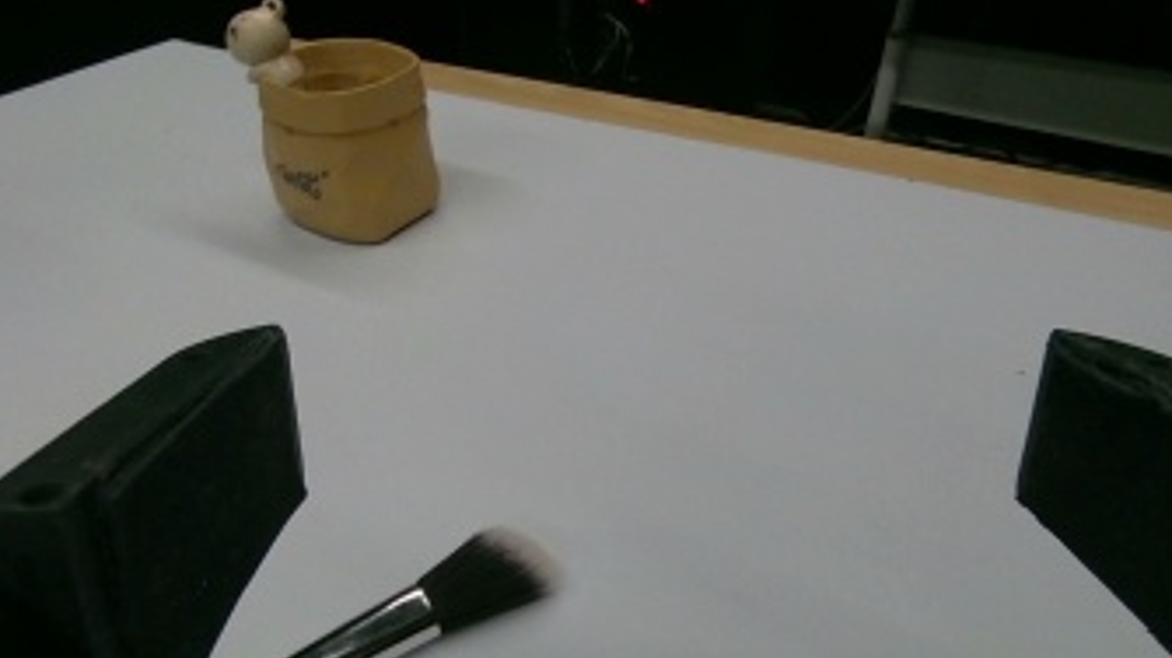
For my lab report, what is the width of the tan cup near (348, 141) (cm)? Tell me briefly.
Maybe 7.7 cm.
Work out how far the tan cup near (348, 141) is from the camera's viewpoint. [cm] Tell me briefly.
Estimated at 33.5 cm.
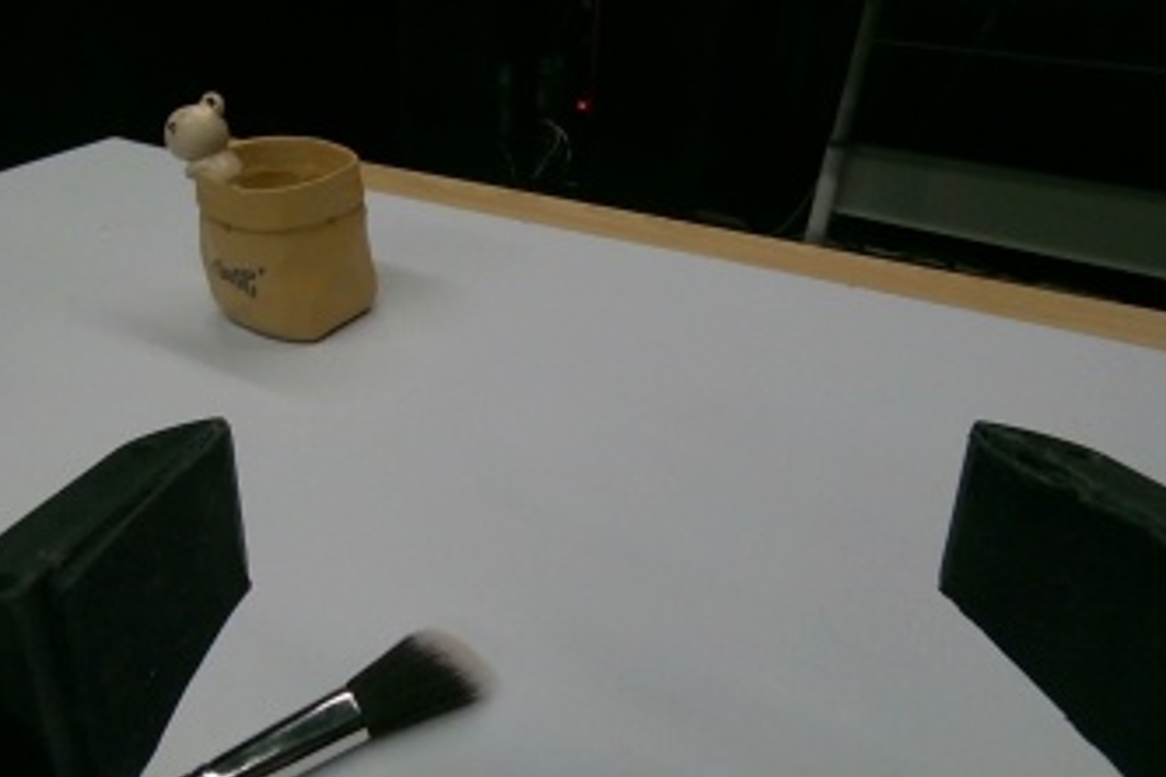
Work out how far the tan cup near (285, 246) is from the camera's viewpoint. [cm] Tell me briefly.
Estimated at 33.5 cm.
